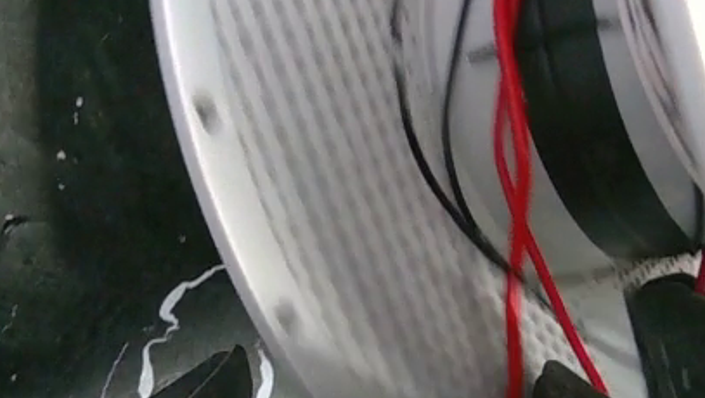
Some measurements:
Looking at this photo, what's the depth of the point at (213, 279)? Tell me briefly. 18.9 cm.
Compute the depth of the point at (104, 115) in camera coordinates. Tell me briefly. About 17.6 cm from the camera.
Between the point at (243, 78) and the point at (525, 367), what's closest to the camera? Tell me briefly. That's the point at (243, 78).
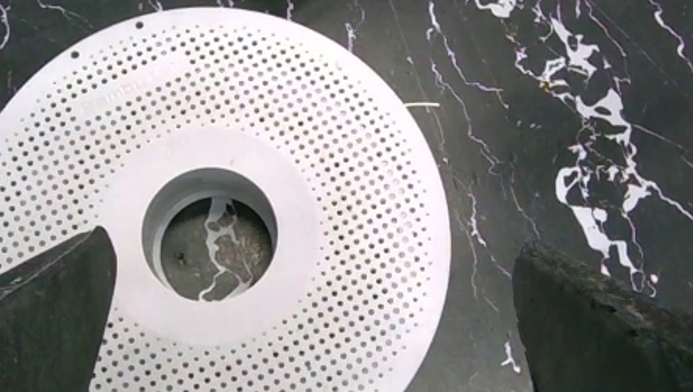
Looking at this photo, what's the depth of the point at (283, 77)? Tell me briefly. 28.9 cm.
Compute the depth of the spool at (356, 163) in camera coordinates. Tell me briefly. About 28.7 cm from the camera.
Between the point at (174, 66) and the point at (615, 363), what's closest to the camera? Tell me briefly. That's the point at (615, 363).
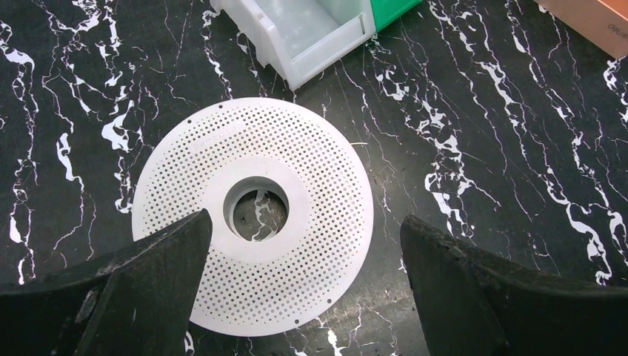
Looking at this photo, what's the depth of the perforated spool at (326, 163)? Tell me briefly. 28.0 cm.
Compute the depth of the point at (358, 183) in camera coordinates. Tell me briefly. About 27.8 cm from the camera.
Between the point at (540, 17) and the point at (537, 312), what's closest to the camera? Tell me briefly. That's the point at (537, 312).
